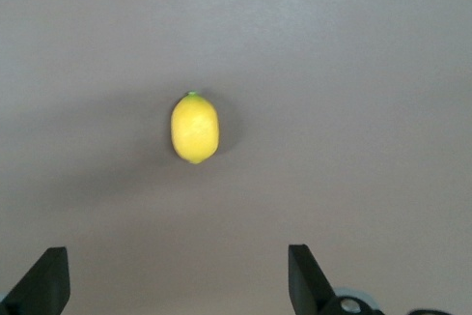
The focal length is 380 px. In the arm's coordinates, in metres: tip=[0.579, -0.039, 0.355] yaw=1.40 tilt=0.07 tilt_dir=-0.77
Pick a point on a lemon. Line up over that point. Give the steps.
Lemon: pixel (194, 115)
Spot straight below the gripper: (202, 120)
Gap right in the image: about -0.009 m
Gap up in the image: about 0.006 m
Image right, in the arm's axes = (cos(yaw), sin(yaw)) = (cos(1.40), sin(1.40)) = (0.170, 0.985)
Image up, in the arm's axes = (-sin(yaw), cos(yaw)) = (-0.985, 0.170)
Move = gap right * image right + gap up * image up = -0.009 * (0.170, 0.985) + 0.006 * (-0.985, 0.170) = (-0.007, -0.008) m
New position = tip + move = (0.579, -0.039) + (-0.007, -0.008) = (0.572, -0.047) m
Distance to move = sqrt((-0.007)^2 + (-0.008)^2) = 0.011 m
Lined up already (within 0.02 m)? 0.011 < 0.02, so yes
